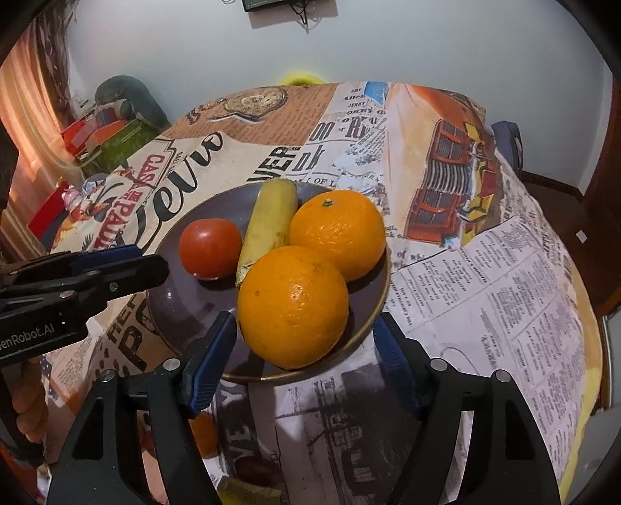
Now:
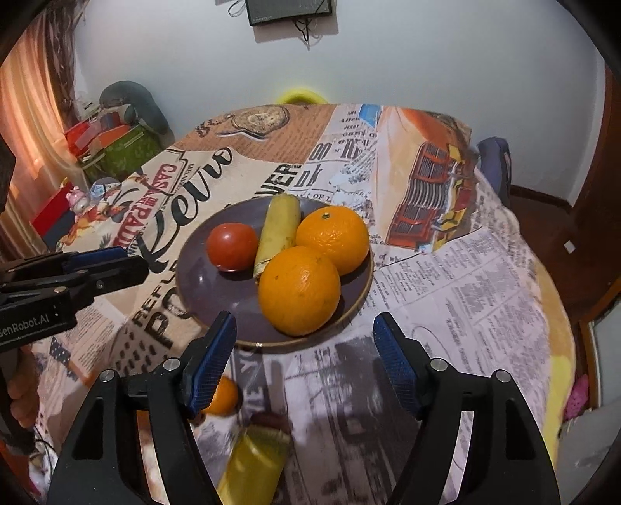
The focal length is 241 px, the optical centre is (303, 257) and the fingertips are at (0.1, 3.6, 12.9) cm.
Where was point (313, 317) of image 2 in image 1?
[311, 339]
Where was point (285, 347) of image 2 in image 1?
[275, 380]
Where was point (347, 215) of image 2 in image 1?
[355, 201]
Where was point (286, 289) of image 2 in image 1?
[273, 303]
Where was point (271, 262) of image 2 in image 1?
[254, 266]
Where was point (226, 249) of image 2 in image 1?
[200, 253]
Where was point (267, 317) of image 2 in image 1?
[249, 339]
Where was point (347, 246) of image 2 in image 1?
[355, 243]
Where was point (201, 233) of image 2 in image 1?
[178, 231]
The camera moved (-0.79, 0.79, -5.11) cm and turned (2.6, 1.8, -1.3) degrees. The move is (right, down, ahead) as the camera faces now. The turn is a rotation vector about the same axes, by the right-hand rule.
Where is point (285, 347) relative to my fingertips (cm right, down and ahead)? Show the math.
In image 1: (275, 380)
Lens distortion: too large to triangulate
Depth ≈ 18.1 cm
Right of the camera ≈ -1.5 cm
Down from the camera ≈ 7.2 cm
Offset = (right, down, depth) − fingertips = (-1.5, 7.2, 18.1) − (0.1, 3.6, 12.9) = (-1.6, 3.6, 5.2) cm
Is that point where the fingertips would close? no
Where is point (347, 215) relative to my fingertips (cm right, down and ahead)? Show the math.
In image 1: (355, 201)
Lens distortion: small
Without the rotation = (355, 201) rotated by (-2.6, -1.8, 1.3) degrees = (348, 214)
Shift in x = 348 − 347 = 1 px, too small to triangulate
Depth ≈ 20.1 cm
Right of the camera = (x − centre x) × depth / focal length = (347 − 303) × 20.1 / 241 = 3.7 cm
Down from the camera = (y − centre y) × depth / focal length = (215 − 257) × 20.1 / 241 = -3.5 cm
Offset = (right, down, depth) − fingertips = (3.7, -3.5, 20.1) − (0.1, 3.6, 12.9) = (3.6, -7.1, 7.2) cm
Is that point where the fingertips would close? no
